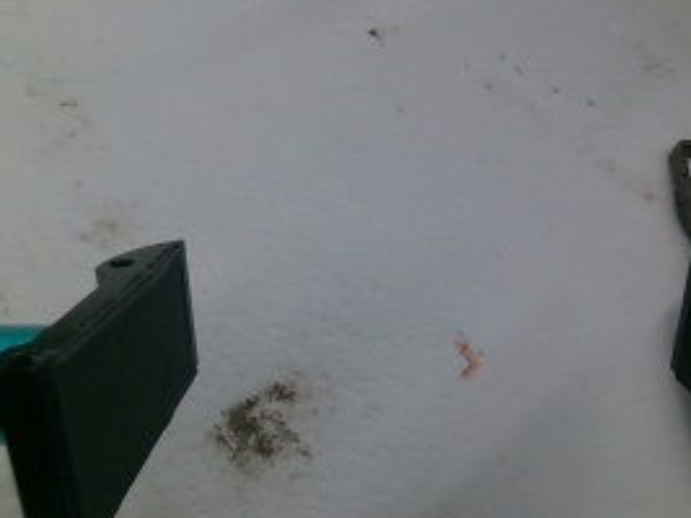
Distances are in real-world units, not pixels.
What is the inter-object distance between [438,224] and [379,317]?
0.123 ft

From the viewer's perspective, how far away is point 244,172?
0.177 m

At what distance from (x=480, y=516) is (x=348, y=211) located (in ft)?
0.297

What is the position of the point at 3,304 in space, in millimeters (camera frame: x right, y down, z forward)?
(-87, 11, 148)

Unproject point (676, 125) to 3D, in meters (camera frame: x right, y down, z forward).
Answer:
(0.125, -0.050, 0.203)

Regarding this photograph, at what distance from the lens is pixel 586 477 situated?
133mm

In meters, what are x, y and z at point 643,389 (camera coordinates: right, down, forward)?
(0.079, 0.035, 0.146)

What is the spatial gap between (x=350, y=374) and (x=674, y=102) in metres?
0.170

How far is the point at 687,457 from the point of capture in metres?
0.137

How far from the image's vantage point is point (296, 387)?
0.464 feet

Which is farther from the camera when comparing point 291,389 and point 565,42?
point 565,42

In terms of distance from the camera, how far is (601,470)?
0.441 ft

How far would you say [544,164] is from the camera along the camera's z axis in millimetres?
187

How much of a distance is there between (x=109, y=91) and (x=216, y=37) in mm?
46

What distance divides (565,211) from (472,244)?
3.6cm

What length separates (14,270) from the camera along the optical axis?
0.503 ft

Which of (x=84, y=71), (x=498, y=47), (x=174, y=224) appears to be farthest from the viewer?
(x=498, y=47)

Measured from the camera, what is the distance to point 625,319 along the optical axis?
0.157 m

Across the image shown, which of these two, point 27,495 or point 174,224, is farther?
point 174,224

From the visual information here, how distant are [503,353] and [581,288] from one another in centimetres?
3.4

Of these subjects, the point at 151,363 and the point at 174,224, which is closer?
the point at 151,363

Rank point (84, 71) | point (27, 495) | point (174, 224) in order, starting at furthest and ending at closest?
1. point (84, 71)
2. point (174, 224)
3. point (27, 495)

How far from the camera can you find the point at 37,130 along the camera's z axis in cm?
18.1
